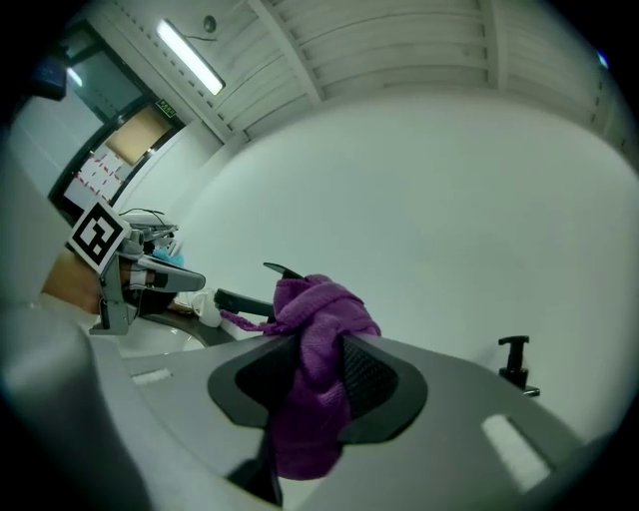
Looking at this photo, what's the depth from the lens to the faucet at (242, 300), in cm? 14.6
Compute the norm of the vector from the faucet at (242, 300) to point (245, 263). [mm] 339
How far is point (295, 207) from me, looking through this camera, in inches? 18.4
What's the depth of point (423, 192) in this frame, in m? 0.298
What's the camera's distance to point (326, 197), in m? 0.426
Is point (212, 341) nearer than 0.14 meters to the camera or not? No
